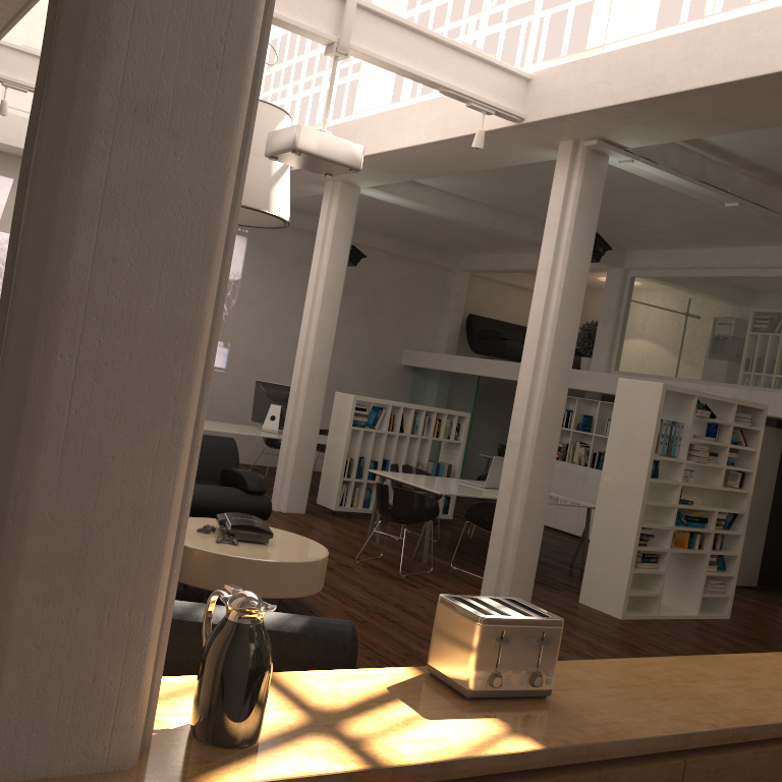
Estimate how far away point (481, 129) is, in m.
8.839
